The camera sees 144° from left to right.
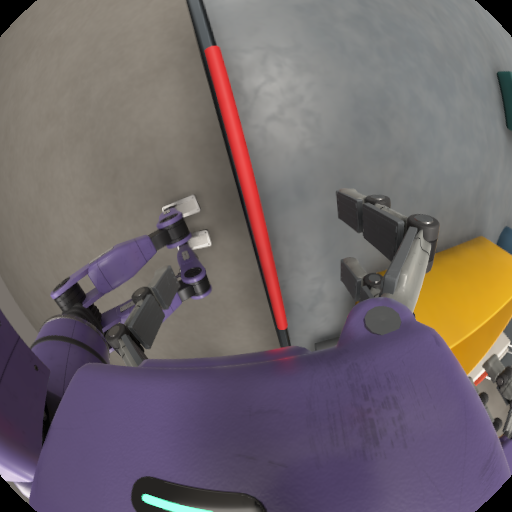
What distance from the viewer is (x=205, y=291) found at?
69.9 cm

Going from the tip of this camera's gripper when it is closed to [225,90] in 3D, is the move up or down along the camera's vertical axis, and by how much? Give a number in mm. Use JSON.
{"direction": "up", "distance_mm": 171}

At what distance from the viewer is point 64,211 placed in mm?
969

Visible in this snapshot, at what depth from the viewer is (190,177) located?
3.146 ft

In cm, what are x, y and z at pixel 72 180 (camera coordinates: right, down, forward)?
(-120.6, -49.6, 88.1)

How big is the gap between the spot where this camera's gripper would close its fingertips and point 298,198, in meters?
0.133

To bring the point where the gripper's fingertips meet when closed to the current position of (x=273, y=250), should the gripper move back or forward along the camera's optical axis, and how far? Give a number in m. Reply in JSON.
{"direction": "forward", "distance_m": 0.130}

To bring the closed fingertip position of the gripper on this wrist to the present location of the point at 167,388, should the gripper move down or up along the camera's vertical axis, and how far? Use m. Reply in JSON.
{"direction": "down", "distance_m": 0.022}

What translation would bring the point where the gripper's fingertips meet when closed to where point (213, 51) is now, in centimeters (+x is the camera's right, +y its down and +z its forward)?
(-4.4, -21.7, -1.4)

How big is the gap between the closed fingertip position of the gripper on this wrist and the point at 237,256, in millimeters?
1042

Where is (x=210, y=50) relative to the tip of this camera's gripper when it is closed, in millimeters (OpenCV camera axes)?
(-47, -219, -15)

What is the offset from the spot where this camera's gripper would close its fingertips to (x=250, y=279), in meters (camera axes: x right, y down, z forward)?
(-0.033, 0.145, 1.115)

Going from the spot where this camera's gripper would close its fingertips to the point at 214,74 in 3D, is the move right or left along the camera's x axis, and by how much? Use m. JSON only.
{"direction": "left", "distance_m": 0.042}

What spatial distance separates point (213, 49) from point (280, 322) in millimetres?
376

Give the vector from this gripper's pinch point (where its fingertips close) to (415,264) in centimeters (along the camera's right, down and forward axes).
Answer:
(4.9, 0.1, -9.9)

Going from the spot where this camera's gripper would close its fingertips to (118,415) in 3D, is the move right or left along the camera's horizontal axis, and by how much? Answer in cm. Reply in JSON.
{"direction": "left", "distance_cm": 2.3}

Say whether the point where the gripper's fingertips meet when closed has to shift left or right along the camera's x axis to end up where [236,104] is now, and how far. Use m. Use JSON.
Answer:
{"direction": "left", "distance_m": 0.021}

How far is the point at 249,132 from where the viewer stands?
0.204 metres
